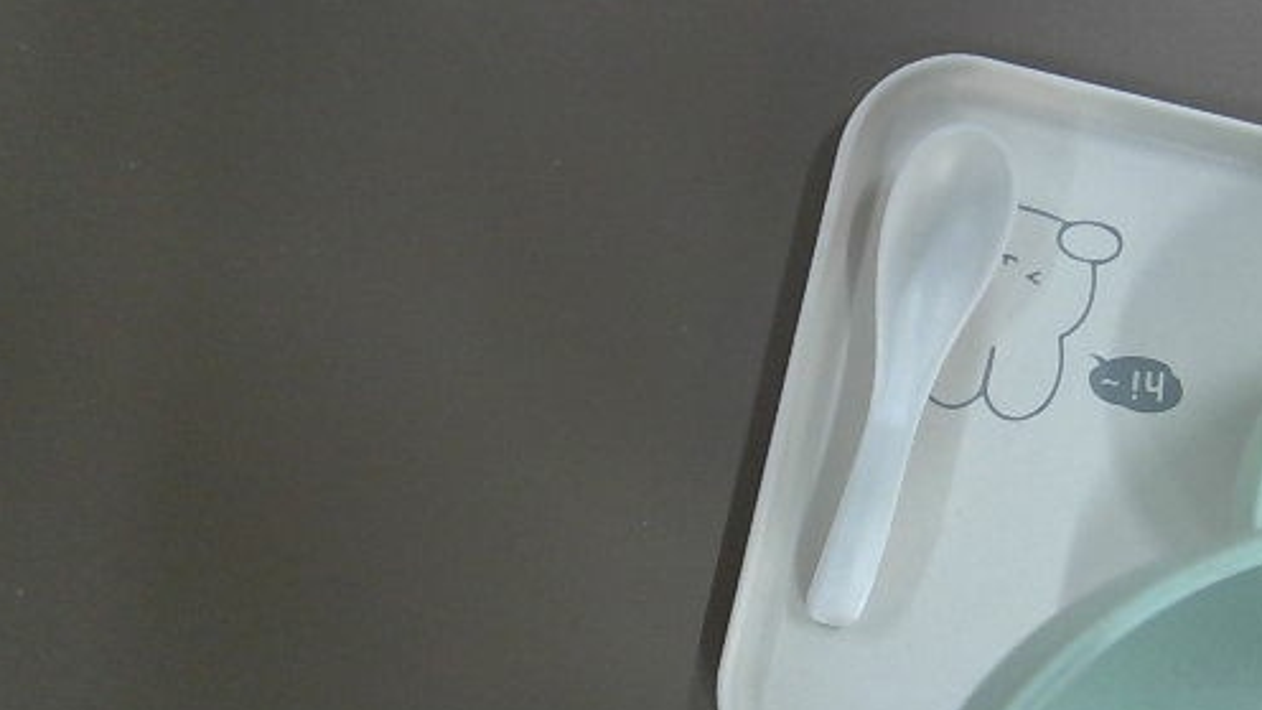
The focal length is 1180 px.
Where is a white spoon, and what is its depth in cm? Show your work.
Pixel: (950, 207)
Edges: (813, 617), (976, 129)
Apparent size = √((976 - 813)² + (617 - 129)²) = 515 px
Physical size ≈ 14.5 cm
Depth = focal length × physical size / apparent size = 1180 × 14.5 / 515 = 33.2 cm
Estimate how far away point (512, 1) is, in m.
0.341
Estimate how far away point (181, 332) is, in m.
0.341
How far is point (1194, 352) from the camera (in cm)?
35.5
